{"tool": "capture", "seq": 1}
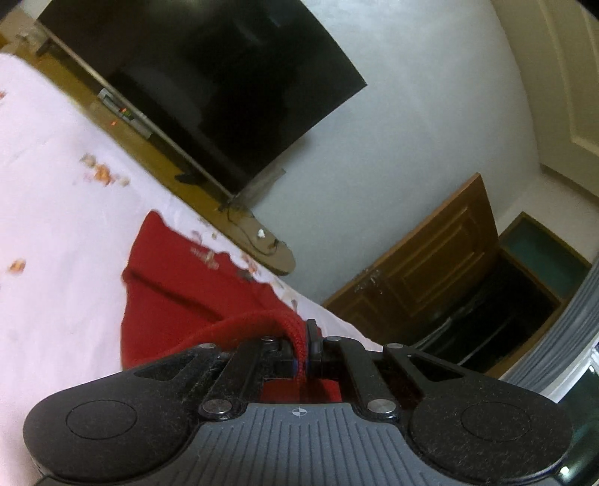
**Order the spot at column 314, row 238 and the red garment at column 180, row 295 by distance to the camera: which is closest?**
red garment at column 180, row 295

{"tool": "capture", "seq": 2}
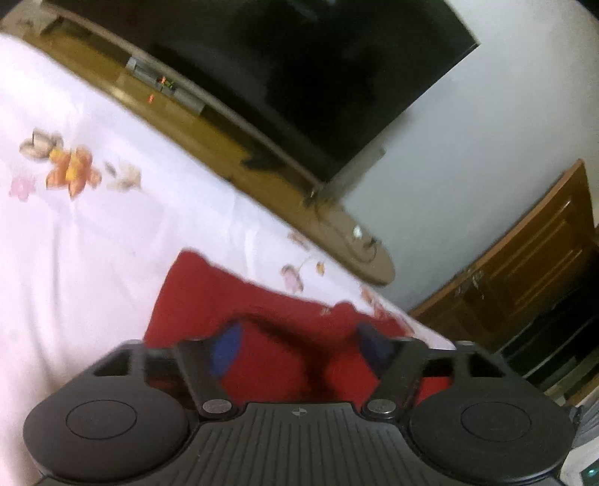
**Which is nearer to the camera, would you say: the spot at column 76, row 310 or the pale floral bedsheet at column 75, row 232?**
spot at column 76, row 310

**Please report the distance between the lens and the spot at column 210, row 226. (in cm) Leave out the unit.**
22.4

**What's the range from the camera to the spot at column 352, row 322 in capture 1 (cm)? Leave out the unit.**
182.1

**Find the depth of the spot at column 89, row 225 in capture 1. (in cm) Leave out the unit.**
25.8

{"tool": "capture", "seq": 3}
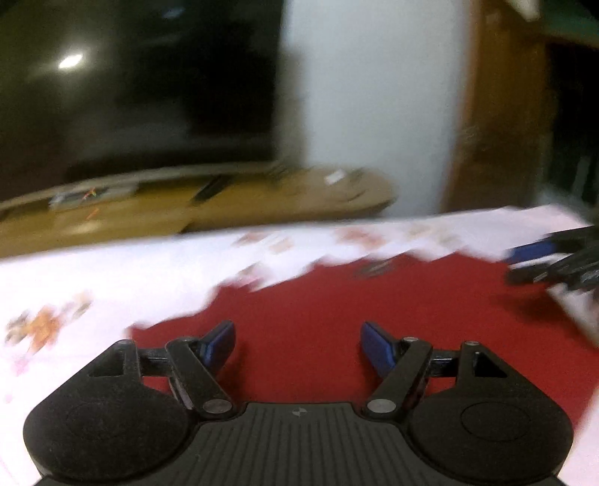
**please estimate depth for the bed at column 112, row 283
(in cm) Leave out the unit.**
23.3

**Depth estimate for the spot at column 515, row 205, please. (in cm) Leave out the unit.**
149.9

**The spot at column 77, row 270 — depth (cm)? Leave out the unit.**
23.9

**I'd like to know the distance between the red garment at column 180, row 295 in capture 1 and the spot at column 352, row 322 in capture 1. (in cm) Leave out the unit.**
161.8

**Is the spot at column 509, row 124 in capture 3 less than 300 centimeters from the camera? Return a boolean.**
True

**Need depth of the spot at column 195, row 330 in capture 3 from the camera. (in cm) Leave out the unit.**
18.6

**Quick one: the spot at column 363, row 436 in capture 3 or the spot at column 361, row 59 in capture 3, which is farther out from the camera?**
spot at column 361, row 59 in capture 3

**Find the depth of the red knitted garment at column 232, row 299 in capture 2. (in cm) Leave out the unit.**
16.6

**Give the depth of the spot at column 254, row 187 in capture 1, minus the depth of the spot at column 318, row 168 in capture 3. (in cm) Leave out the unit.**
18.5

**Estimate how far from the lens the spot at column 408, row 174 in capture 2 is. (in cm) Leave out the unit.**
103.9

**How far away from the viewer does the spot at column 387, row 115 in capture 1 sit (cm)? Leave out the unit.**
125.6

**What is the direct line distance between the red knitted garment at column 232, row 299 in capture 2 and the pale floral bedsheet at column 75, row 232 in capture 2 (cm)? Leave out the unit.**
10.5

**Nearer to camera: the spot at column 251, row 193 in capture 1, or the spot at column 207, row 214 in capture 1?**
spot at column 207, row 214 in capture 1

